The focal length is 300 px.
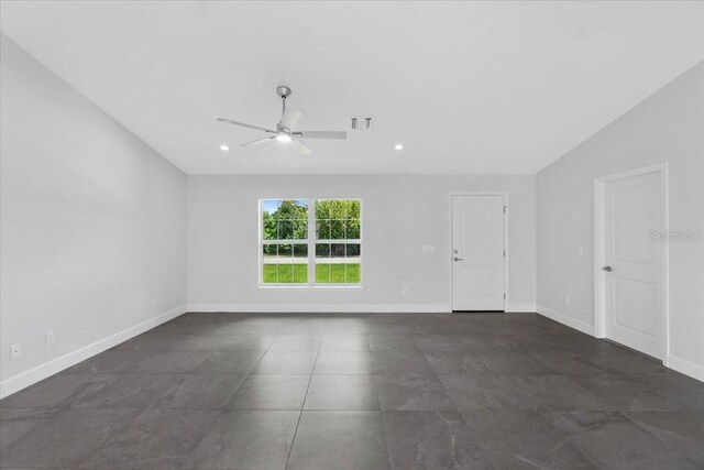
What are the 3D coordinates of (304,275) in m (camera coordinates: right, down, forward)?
(-0.89, 0.76, 5.54)

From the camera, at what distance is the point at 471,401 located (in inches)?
97.0

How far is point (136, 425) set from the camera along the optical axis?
2.15 meters

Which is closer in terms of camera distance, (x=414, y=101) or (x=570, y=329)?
(x=414, y=101)

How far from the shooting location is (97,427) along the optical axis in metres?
2.13

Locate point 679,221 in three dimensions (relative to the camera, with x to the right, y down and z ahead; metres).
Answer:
(3.32, -0.13, 3.01)

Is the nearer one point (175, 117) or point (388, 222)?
point (175, 117)

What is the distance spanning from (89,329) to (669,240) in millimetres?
6414

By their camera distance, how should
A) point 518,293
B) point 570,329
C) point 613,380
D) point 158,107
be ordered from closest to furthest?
1. point 613,380
2. point 158,107
3. point 570,329
4. point 518,293

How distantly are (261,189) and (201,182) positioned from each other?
1.08 meters

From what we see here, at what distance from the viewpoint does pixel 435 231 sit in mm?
5379

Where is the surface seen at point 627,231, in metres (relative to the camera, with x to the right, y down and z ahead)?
(3.39, -0.04, 3.65)

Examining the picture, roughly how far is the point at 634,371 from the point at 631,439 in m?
1.39

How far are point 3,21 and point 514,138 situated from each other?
17.8 ft

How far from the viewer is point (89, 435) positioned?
6.71 feet

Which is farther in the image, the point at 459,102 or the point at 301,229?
the point at 301,229

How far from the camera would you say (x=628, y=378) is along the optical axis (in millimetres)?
2863

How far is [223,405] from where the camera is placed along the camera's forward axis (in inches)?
95.0

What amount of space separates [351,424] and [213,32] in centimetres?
334

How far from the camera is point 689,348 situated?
2.90 meters

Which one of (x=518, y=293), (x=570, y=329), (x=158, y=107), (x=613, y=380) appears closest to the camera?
(x=613, y=380)

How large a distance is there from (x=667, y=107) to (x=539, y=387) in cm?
319

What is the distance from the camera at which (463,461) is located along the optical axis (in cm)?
181
